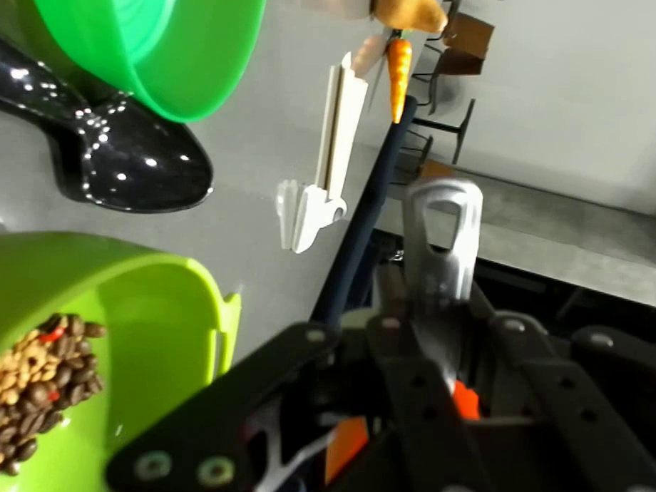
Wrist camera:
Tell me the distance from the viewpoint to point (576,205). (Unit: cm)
Looks like 446.4 centimeters.
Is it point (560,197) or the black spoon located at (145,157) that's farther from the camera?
That's point (560,197).
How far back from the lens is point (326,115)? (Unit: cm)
Looks like 61.3 centimeters.
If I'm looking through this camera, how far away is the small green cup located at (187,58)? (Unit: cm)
Estimated at 25.9 centimeters.
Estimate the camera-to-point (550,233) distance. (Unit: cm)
Depth: 435.8 centimeters.
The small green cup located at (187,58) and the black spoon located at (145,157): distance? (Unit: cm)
Best guess: 5.6 centimeters.
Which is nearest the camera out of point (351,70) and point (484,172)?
That's point (351,70).
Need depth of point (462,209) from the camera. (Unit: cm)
Looks like 14.2 centimeters.
